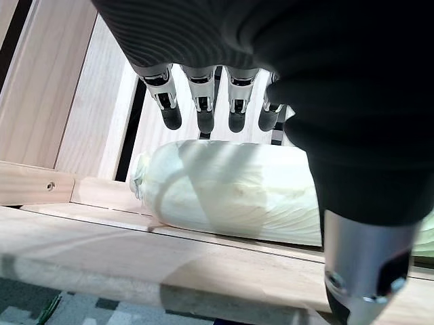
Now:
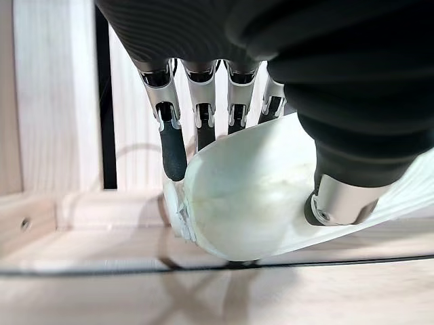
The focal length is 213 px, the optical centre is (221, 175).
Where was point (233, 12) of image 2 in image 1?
on the gripper
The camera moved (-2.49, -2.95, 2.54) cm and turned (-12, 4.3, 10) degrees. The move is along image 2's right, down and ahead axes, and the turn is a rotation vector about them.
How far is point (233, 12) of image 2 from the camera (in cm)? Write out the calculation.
In image 1: it moves with the camera, so can't triangulate
Depth by eye: about 5.2 cm
